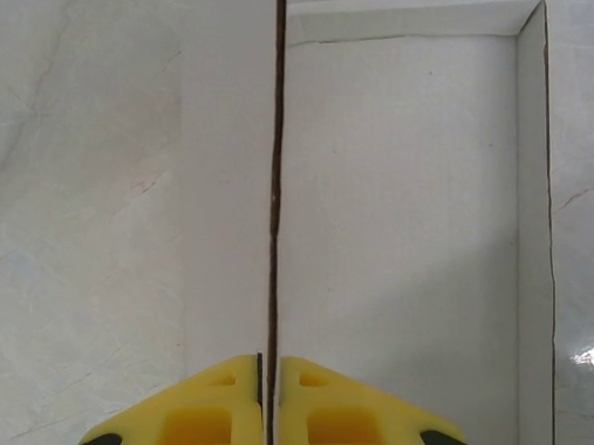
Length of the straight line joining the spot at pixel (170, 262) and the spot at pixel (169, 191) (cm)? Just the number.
3.5

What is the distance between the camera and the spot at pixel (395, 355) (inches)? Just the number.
8.5

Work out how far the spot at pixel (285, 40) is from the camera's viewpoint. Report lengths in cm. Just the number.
20.8

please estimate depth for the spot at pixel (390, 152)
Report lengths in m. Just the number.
0.209

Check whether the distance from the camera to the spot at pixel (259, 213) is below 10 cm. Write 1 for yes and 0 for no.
0

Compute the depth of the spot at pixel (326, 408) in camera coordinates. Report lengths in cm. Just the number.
7.2

